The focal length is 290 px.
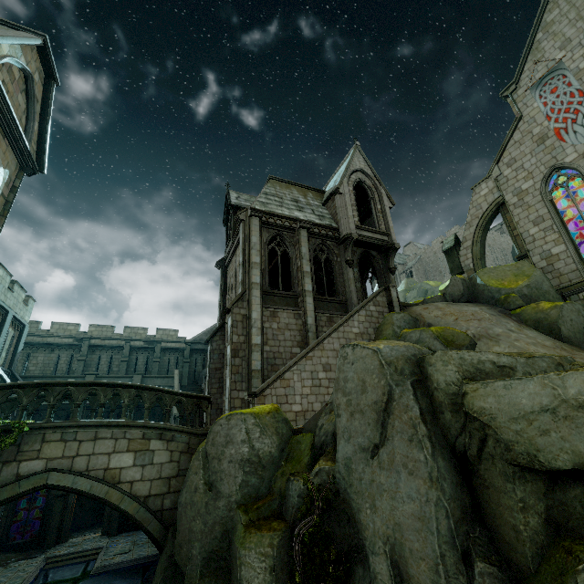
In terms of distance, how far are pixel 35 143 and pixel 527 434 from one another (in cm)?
2220

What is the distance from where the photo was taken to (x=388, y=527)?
5508 mm

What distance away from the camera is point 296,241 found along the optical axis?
1922 cm

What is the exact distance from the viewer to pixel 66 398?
11.6 m

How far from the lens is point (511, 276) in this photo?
16.2 meters

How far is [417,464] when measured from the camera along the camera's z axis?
5512 millimetres

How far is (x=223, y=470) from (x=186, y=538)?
189 cm

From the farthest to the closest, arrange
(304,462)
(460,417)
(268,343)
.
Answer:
(268,343), (304,462), (460,417)

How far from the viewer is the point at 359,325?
50.8ft

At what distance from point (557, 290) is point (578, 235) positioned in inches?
328

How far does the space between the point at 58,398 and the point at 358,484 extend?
9221 mm

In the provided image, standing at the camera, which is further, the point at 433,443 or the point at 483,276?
the point at 483,276

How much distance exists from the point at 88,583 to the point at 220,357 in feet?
42.0

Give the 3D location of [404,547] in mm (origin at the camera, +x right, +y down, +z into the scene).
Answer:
(2034, 4603, 5270)

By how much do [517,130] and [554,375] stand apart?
2177 centimetres

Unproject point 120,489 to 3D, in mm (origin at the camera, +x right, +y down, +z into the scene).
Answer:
(-5072, 5856, 8656)

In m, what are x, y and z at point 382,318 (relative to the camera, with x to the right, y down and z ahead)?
(5.09, 1.46, 16.38)

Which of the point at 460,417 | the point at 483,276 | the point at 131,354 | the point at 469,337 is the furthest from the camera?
the point at 131,354

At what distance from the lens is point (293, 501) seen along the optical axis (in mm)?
6773

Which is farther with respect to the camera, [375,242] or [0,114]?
[375,242]

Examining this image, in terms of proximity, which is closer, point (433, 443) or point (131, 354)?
point (433, 443)

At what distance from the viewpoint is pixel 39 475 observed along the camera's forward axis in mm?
8117

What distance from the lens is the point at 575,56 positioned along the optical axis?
54.7ft
